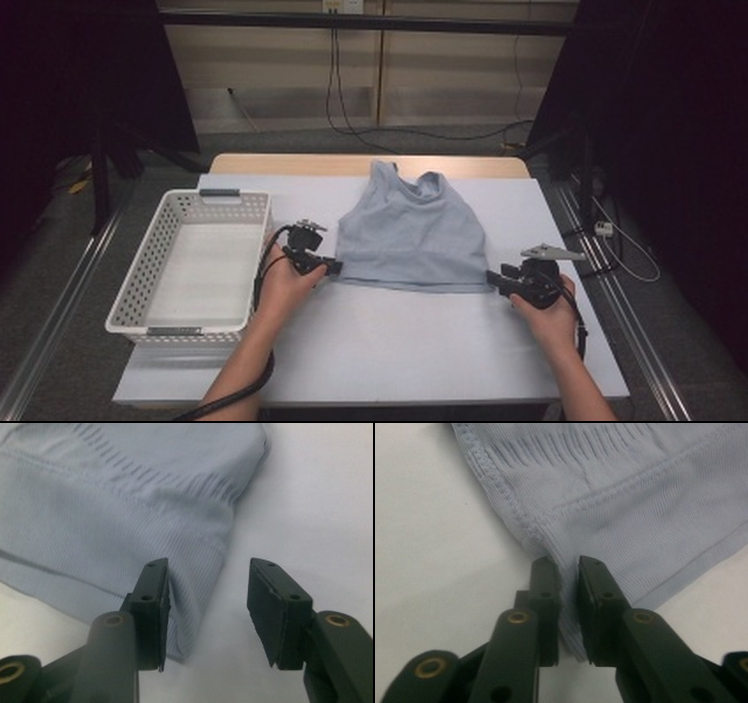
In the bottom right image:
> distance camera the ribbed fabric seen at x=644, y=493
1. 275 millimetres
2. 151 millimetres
2
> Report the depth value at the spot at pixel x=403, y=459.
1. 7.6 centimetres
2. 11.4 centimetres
2
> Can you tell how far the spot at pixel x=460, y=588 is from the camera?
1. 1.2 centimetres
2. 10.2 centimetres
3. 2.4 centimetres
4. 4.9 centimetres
2
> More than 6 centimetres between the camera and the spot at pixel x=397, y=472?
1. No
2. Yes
2
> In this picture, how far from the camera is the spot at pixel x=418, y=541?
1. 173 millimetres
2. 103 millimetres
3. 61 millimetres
2
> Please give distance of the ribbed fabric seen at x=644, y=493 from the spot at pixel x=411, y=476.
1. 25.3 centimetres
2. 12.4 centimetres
2
